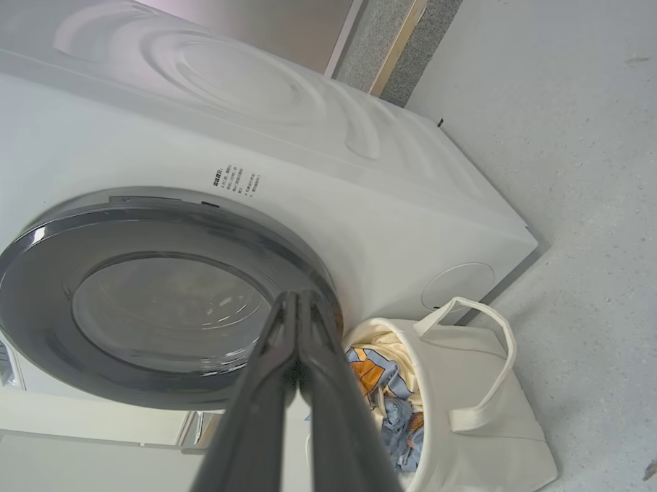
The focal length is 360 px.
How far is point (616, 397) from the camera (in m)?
0.412
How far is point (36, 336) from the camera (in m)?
0.527
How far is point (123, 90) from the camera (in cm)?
36.5
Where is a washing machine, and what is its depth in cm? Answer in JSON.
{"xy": [135, 178], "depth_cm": 39.0}
